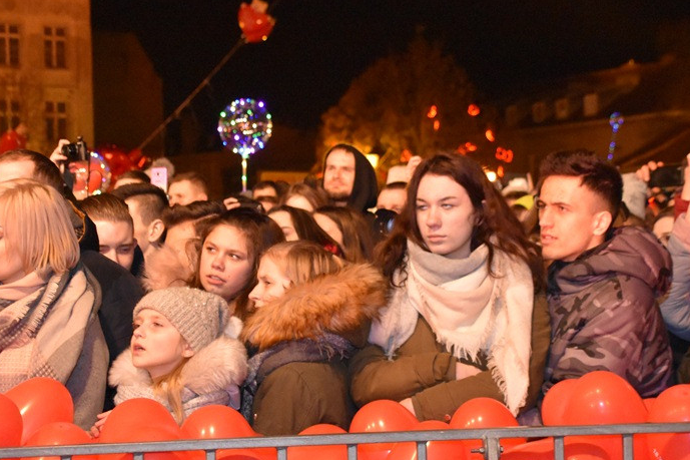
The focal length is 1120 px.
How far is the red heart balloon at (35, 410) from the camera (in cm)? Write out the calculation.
Endpoints: (5, 394), (73, 421)
True span ~ 22.9 cm
Apparent span = sqrt((73 - 5)**2 + (421 - 394)**2) = 73 px
Distance from the camera = focal length * true span / apparent span = 1120 * 22.9 / 73 = 351.3 cm
